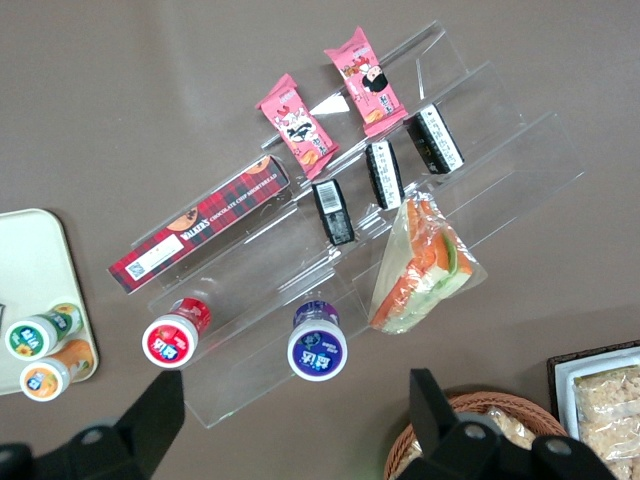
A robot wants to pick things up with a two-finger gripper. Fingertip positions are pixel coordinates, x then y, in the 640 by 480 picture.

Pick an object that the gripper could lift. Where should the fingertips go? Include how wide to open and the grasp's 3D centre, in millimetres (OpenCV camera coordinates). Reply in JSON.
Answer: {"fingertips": [[310, 216], [354, 203]], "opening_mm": 53, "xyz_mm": [9, -35, 448]}

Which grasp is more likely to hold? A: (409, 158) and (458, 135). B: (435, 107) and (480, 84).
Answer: A

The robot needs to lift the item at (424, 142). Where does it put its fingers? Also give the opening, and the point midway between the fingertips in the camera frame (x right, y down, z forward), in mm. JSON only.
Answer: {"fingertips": [[403, 152], [456, 126]], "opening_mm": 67, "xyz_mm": [120, -116, 439]}

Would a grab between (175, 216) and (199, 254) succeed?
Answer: Yes

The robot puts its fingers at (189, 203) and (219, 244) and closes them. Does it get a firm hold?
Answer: Yes

